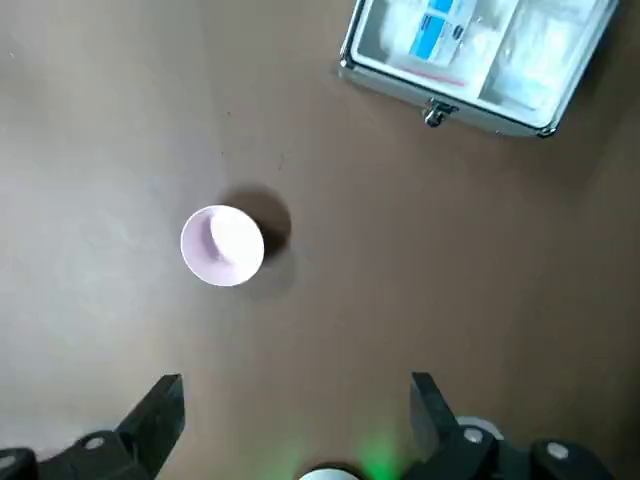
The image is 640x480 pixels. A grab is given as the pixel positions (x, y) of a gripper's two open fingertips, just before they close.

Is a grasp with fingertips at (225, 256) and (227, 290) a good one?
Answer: Yes

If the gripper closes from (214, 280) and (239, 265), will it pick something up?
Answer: No

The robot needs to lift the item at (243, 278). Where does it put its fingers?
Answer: [[245, 259], [261, 273]]

